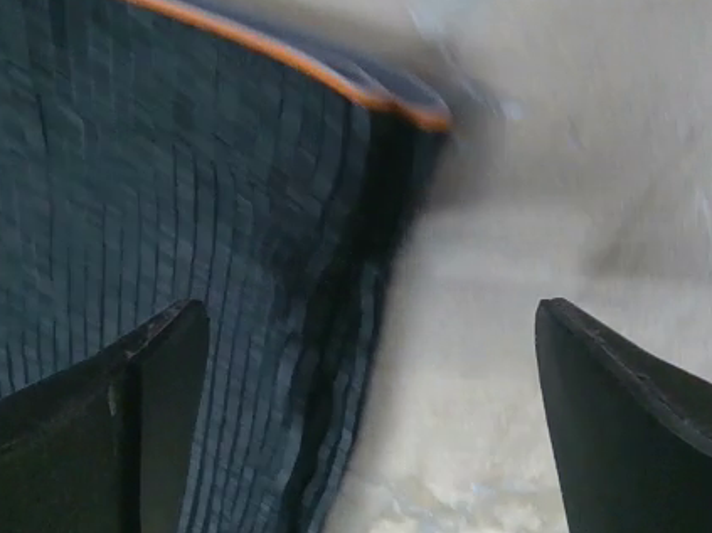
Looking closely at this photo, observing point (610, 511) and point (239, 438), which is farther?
point (239, 438)

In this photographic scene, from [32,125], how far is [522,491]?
157 millimetres

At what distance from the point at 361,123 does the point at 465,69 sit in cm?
2.4

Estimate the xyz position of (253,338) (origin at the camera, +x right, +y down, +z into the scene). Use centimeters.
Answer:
(-2.6, 1.8, 18.8)

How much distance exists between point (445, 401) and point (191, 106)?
9.7 cm

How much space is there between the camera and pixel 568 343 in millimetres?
125

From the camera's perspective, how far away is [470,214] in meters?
0.161

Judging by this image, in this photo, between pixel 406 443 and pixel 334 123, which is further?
pixel 406 443

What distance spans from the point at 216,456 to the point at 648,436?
0.495 ft

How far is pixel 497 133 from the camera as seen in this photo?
15.0cm

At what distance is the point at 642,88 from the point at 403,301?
74 mm

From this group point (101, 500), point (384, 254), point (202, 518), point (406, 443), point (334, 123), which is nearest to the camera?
point (101, 500)

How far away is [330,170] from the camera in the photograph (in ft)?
0.512

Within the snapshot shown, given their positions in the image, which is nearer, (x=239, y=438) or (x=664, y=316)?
(x=664, y=316)

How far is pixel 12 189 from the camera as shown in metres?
0.190

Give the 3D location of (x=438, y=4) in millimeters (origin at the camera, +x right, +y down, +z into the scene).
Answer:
(16, -51, 140)

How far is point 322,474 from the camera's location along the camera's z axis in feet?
0.692

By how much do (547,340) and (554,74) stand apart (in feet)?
0.169

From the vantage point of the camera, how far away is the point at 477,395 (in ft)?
0.612

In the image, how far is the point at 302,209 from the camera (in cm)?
16.4

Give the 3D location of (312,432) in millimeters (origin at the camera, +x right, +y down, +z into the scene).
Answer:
(-12, 45, 201)

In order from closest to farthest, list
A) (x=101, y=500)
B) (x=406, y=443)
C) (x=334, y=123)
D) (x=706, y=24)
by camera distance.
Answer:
1. (x=101, y=500)
2. (x=706, y=24)
3. (x=334, y=123)
4. (x=406, y=443)

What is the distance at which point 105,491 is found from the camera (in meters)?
0.096
